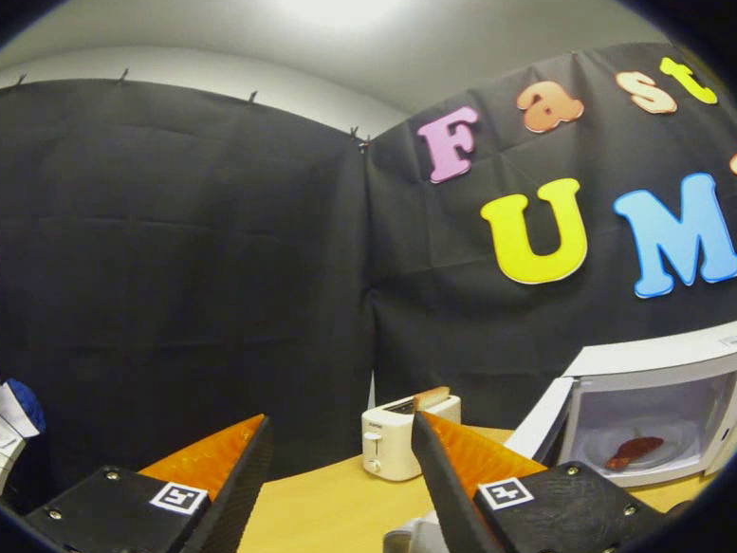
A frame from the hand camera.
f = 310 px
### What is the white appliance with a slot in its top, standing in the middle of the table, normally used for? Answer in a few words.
Toasting bread.

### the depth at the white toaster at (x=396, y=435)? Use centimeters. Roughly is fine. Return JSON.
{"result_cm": 47}

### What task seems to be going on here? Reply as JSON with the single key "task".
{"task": "preparing or heating food with kitchen appliances"}

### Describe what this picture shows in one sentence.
A two-fingered gripper with orange pads faces a table with a white toaster and an open microwave holding a reddish item on a plate, in front of black curtains decorated with colorful letters.

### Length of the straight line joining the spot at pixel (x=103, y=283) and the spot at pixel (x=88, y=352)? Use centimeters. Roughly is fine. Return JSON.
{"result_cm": 21}

